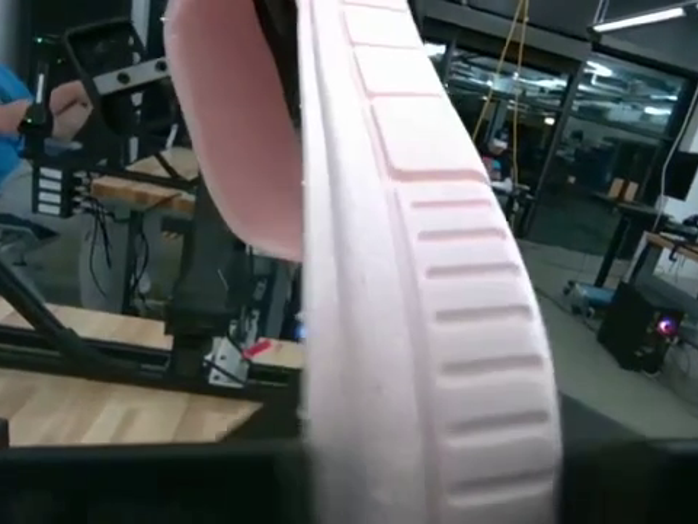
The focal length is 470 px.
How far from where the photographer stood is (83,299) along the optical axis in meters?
1.799

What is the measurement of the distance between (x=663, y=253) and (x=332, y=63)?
396.9cm

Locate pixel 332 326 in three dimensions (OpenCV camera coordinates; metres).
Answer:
(-0.002, 0.008, 0.063)

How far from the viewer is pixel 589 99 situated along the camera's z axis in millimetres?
4566

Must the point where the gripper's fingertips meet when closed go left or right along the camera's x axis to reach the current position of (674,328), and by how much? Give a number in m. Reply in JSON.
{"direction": "right", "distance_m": 2.062}

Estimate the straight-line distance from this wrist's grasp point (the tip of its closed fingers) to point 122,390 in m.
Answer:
0.659

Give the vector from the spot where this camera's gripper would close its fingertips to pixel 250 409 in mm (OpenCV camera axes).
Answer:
(-152, 191, 570)

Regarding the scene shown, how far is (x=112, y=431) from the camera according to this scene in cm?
58.6

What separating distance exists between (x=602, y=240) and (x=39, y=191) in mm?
4911

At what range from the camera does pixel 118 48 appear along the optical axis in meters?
0.254

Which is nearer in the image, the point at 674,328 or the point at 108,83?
the point at 108,83

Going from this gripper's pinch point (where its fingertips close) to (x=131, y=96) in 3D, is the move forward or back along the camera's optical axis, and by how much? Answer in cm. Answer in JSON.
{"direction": "forward", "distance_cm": 14.8}

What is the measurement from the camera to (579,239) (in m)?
4.908

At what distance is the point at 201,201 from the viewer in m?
0.641

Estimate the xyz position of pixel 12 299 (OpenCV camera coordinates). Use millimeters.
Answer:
(-431, 48, 619)

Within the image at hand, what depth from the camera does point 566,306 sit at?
13.092 feet

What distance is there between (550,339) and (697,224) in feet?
4.465

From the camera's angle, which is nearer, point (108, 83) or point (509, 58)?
point (108, 83)

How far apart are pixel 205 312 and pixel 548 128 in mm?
4820

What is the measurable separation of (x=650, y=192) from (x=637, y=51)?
1.615 metres

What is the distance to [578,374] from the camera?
286.2 centimetres

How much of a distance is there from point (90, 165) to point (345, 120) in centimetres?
184.1

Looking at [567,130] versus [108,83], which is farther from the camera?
[567,130]

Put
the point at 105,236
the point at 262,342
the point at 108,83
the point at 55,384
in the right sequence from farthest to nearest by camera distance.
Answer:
the point at 105,236 → the point at 262,342 → the point at 55,384 → the point at 108,83

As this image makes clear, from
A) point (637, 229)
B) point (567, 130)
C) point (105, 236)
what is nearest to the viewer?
point (105, 236)

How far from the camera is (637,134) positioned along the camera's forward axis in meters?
4.573

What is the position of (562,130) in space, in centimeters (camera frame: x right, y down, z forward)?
(214.2, -132.2, 468.4)
